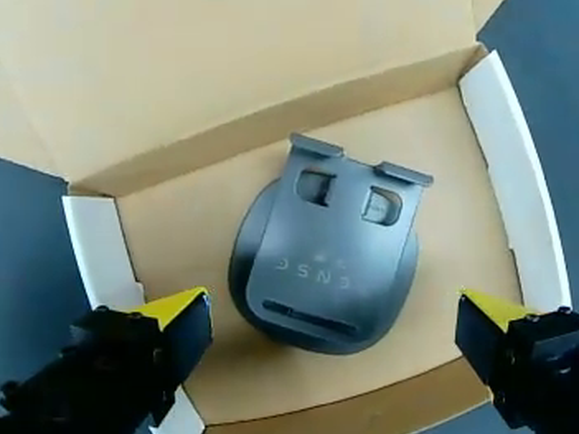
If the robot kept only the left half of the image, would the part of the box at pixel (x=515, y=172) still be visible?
no
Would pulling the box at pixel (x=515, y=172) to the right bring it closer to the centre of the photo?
no
